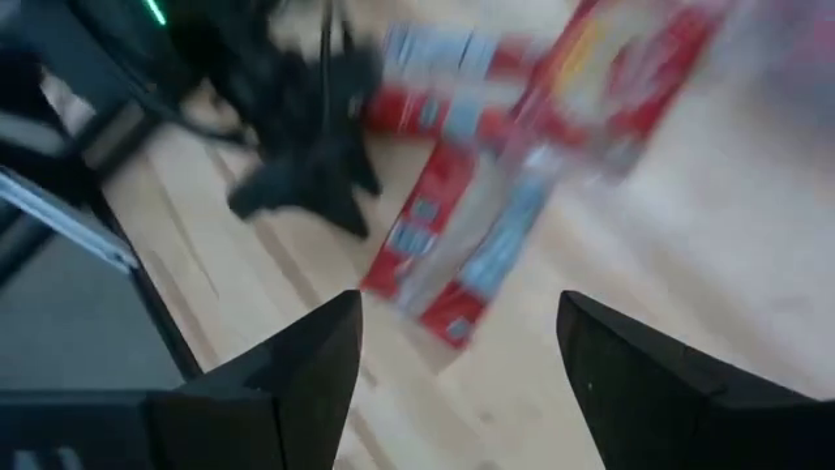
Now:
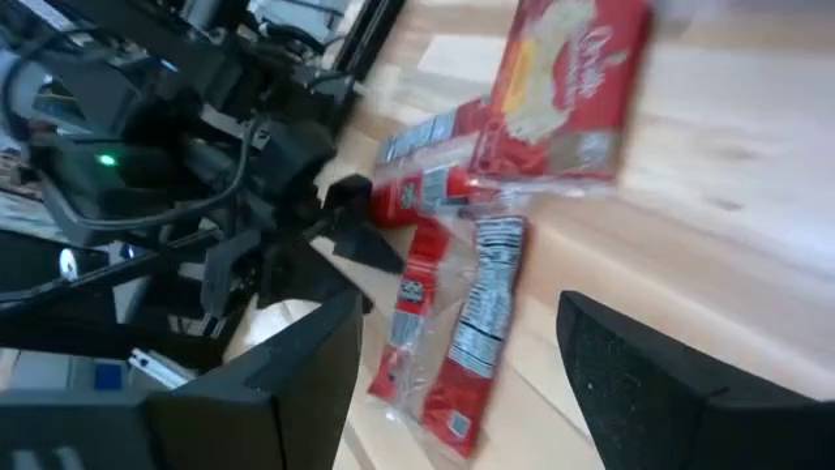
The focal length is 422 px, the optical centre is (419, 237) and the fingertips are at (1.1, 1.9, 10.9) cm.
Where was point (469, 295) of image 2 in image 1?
[486, 231]
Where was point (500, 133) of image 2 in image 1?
[548, 102]
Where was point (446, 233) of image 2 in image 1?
[474, 168]
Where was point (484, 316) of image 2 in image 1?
[496, 252]
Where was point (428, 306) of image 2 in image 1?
[442, 226]
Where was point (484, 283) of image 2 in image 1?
[503, 226]
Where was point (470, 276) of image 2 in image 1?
[492, 214]
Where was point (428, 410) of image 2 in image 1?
[427, 315]
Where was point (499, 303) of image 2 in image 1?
[513, 245]
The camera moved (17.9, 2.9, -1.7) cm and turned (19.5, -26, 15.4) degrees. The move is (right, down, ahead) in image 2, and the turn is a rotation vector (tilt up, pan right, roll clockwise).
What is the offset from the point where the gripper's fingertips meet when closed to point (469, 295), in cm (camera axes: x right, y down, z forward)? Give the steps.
In image 1: (486, 231)
Lens distortion: small
Corrected for the turn = (486, 231) rotated by (-19.5, 26, -15.4) degrees = (742, 341)
Parallax in x = 742 - 469 = 273 px
Pixels from centre = 742 - 419 = 323 px
Depth = (focal length * move right - pixels from centre * move ahead) / parallax = (422 * 17.9 - 323 * (-1.7)) / 273 = (7553.8 - (-549.1)) / 273 = 8102.9 / 273 = 29.7 cm
Right of the camera = (x - centre x) * depth / focal length = (469 - 419) * 29.7 / 422 = 3.5 cm
Down from the camera = (y - centre y) * depth / focal length = (295 - 237) * 29.7 / 422 = 4.1 cm
Offset = (right, down, depth) - fingertips = (3.5, 4.1, 29.7) - (1.1, 1.9, 10.9) = (2.4, 2.2, 18.8) cm
Between the fingers? no
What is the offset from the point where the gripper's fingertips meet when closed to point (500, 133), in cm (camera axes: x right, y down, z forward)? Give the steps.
In image 1: (548, 102)
Lens distortion: small
Corrected for the turn = (548, 102) rotated by (-19.5, 26, -15.4) degrees = (755, 172)
Parallax in x = 755 - 500 = 255 px
Pixels from centre = 755 - 419 = 336 px
Depth = (focal length * move right - pixels from centre * move ahead) / parallax = (422 * 17.9 - 336 * (-1.7)) / 255 = (7553.8 - (-571.2)) / 255 = 8125 / 255 = 31.9 cm
Right of the camera = (x - centre x) * depth / focal length = (500 - 419) * 31.9 / 422 = 6.1 cm
Down from the camera = (y - centre y) * depth / focal length = (133 - 237) * 31.9 / 422 = -7.9 cm
Offset = (right, down, depth) - fingertips = (6.1, -7.9, 31.9) - (1.1, 1.9, 10.9) = (5.0, -9.8, 21.0) cm
Between the fingers? no
